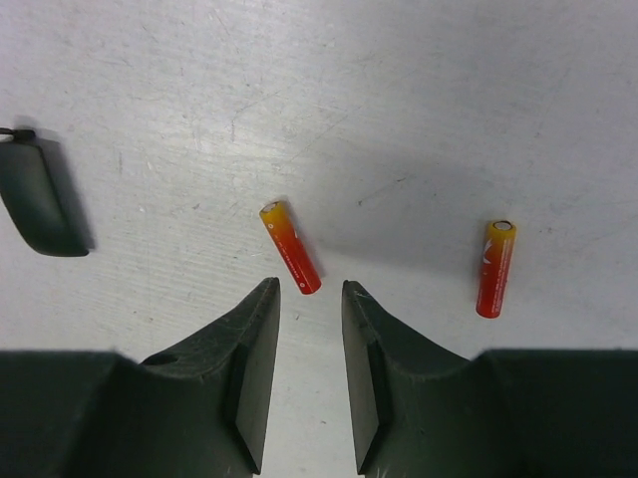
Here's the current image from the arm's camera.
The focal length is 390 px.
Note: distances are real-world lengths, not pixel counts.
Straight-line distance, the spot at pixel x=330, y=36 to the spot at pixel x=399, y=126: 3.9 cm.
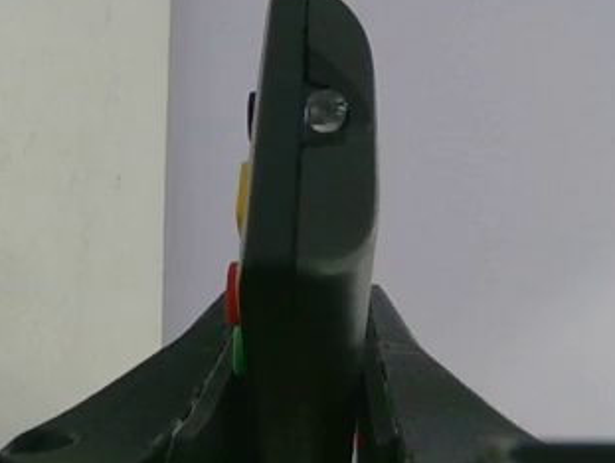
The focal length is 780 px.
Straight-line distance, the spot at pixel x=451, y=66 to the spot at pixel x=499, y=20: 8.4 cm.
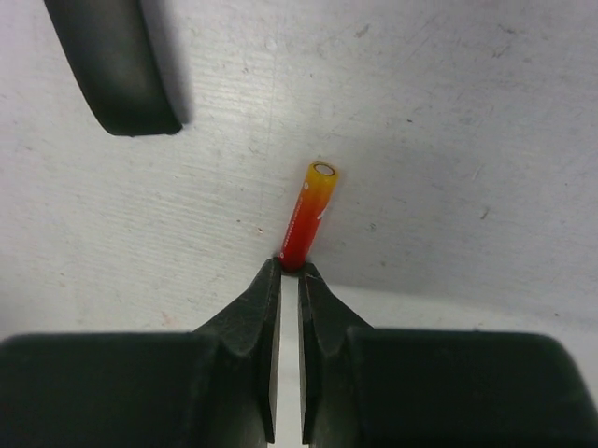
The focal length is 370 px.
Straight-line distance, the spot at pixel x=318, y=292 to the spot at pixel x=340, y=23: 7.4 cm.
